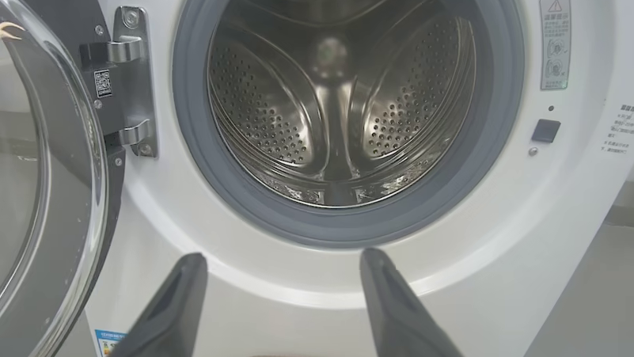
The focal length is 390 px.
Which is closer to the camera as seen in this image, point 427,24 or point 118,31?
point 118,31

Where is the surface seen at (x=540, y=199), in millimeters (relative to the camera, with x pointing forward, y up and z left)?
(425, -23, -236)

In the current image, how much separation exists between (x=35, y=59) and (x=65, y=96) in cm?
2.4

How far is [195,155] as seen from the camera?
1.303 feet

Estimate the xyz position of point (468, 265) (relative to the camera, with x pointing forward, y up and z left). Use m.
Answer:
(0.455, -0.100, -0.173)

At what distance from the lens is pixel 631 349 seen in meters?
0.774

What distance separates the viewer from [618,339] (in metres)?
0.798

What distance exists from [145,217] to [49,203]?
0.504 feet

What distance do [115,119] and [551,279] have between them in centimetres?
49.4

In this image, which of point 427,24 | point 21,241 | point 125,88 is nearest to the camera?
point 21,241

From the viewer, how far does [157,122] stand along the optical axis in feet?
1.252

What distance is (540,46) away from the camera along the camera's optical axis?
1.196 ft

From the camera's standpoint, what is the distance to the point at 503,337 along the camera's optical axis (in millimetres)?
500

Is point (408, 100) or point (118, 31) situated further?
point (408, 100)

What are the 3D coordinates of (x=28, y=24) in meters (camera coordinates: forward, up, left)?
(0.184, 0.077, 0.145)

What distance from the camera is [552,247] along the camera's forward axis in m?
0.439

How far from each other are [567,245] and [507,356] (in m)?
0.180

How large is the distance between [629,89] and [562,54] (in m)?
0.069

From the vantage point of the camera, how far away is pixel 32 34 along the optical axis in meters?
0.186

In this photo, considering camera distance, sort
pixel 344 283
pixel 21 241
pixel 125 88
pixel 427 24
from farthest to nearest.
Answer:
pixel 427 24, pixel 344 283, pixel 125 88, pixel 21 241

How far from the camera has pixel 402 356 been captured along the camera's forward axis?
0.248ft

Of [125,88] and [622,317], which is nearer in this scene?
[125,88]

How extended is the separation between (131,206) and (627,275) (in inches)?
46.37
